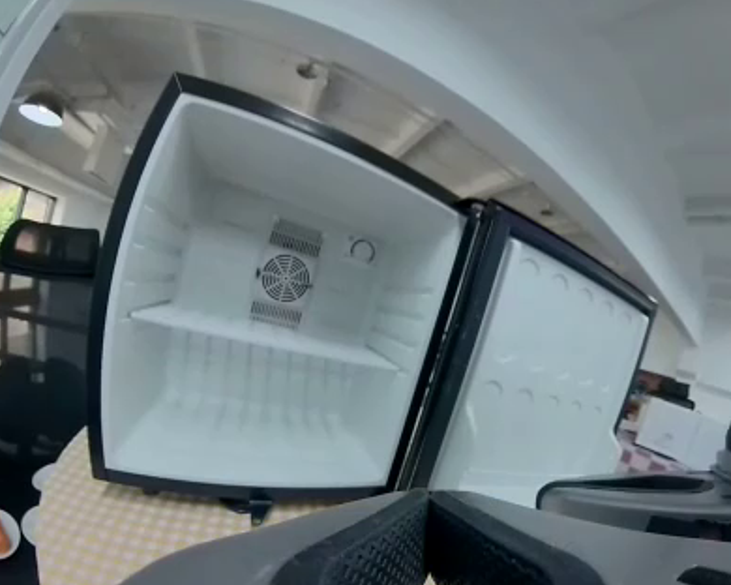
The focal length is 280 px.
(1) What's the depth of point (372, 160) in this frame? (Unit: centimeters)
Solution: 33.6 cm
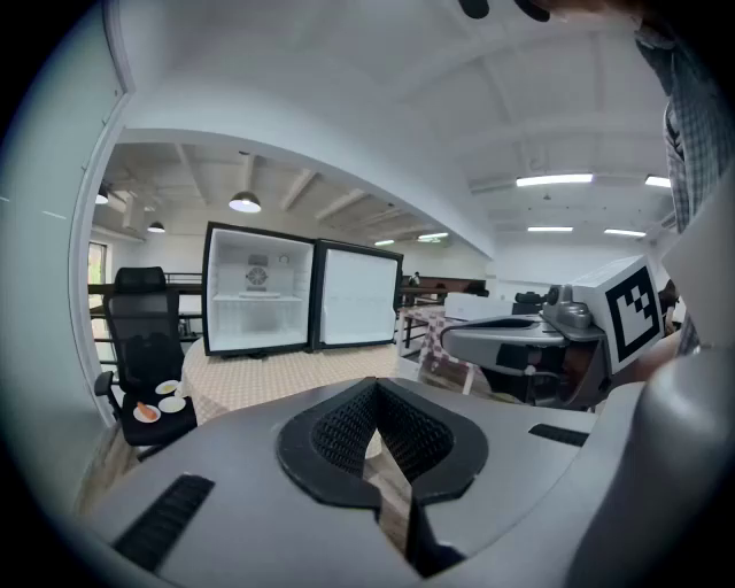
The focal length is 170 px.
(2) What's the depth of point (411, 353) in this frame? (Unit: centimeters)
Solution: 232.7 cm
